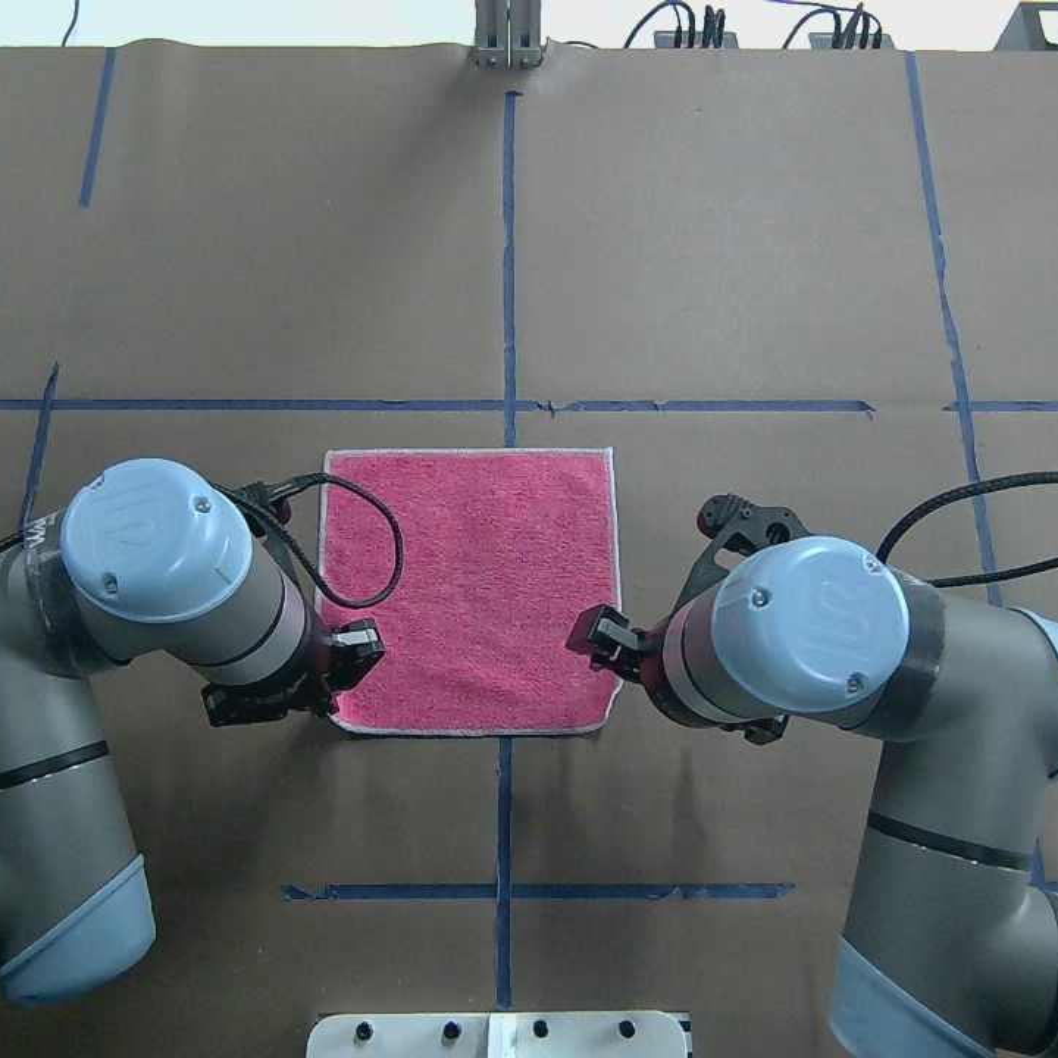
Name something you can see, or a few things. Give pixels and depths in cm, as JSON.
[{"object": "aluminium frame post", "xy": [507, 34], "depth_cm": 99.2}]
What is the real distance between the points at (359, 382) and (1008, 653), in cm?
59.8
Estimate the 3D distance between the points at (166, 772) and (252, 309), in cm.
41.1
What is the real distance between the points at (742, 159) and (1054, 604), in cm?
49.7
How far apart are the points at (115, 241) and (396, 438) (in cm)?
33.2
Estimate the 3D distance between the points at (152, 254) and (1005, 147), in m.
0.819
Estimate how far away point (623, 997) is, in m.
0.733
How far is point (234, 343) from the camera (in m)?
0.920
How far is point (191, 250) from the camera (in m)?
0.946
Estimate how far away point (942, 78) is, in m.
1.028
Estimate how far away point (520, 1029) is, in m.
0.709
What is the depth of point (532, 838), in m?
0.767
